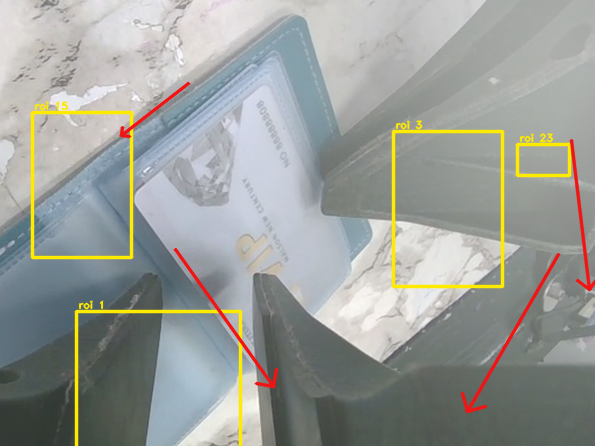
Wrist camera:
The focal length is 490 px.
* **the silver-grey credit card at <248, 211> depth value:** 15.6 centimeters
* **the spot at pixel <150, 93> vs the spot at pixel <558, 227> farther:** the spot at pixel <558, 227>
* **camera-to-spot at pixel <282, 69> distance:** 15.6 centimeters
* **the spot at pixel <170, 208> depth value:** 13.6 centimeters
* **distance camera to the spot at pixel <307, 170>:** 17.1 centimeters
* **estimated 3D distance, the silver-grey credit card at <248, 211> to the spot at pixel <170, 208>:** 2.8 centimeters
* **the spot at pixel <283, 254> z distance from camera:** 17.3 centimeters
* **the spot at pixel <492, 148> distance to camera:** 15.2 centimeters
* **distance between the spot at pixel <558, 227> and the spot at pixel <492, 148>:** 3.6 centimeters
